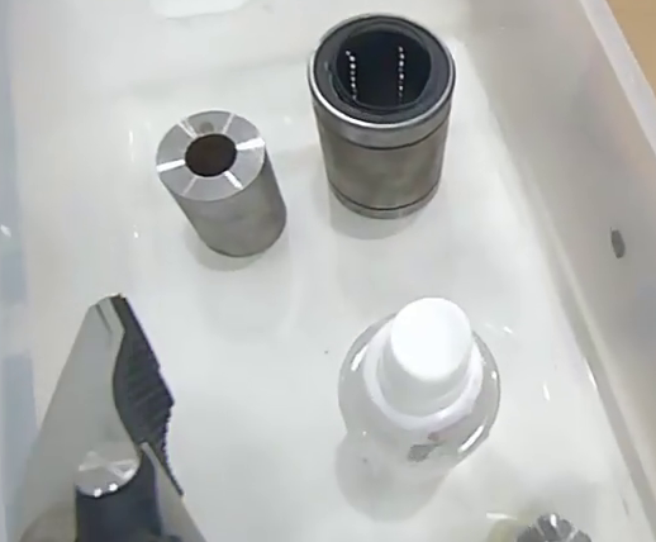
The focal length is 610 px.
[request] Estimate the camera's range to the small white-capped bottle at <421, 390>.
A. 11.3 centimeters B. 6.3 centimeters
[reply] A
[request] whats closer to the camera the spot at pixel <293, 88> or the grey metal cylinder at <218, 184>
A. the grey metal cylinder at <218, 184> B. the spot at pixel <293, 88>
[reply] A
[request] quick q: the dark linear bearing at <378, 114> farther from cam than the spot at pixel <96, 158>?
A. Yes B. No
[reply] B
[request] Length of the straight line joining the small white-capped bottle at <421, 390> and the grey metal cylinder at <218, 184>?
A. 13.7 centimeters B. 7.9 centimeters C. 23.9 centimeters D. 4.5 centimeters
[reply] A
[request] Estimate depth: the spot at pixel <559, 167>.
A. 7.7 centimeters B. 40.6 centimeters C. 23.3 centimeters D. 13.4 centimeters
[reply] C
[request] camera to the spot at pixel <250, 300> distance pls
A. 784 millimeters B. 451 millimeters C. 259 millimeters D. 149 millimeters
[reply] C
